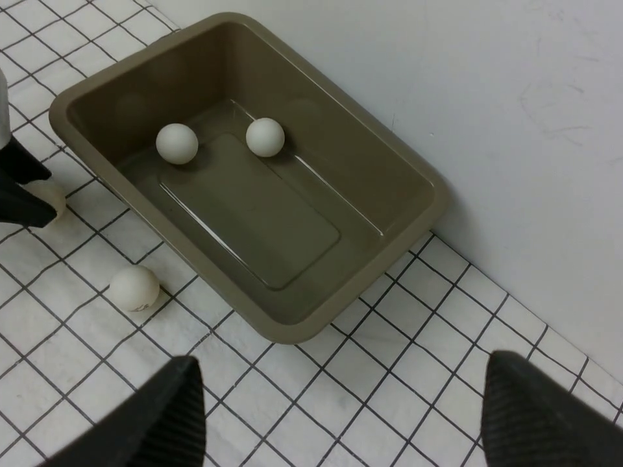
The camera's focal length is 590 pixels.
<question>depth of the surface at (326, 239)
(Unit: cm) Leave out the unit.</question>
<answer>58.9</answer>
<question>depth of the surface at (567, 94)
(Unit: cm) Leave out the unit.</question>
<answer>42.3</answer>
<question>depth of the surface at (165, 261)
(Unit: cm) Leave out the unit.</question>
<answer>54.6</answer>
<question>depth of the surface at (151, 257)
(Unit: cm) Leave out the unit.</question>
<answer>54.6</answer>
